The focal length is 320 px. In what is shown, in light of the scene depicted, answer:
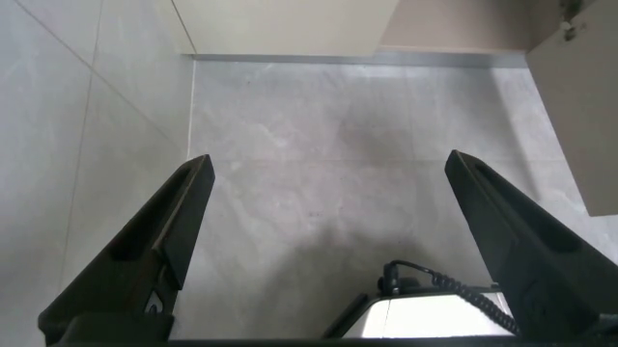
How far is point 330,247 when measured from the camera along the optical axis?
72.1 centimetres

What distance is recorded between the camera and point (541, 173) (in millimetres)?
793

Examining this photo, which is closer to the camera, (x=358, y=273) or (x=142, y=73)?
(x=142, y=73)

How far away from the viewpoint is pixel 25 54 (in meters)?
0.301

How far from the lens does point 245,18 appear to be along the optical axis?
57.6 centimetres

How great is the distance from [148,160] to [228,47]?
0.950 ft

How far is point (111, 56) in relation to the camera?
43.2cm

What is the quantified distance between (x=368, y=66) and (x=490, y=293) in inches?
23.56

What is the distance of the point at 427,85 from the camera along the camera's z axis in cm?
82.2

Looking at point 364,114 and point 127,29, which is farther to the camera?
point 364,114

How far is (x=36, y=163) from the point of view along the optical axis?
12.64 inches

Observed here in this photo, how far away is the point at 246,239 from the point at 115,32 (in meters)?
0.461

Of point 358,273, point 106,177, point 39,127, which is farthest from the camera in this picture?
point 358,273

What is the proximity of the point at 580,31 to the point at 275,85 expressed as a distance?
25.19 inches

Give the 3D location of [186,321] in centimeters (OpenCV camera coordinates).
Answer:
(-26.1, 31.0, 66.7)

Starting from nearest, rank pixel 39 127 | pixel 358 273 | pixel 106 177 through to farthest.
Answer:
pixel 39 127, pixel 106 177, pixel 358 273

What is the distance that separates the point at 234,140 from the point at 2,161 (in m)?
0.484

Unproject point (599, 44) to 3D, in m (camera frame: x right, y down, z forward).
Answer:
(0.538, -0.245, 0.575)

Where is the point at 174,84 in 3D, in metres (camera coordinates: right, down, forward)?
(-0.278, -0.192, 0.647)

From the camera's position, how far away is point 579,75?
2.022 ft

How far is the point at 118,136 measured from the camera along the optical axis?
46.3cm

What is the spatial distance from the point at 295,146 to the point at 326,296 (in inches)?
13.90
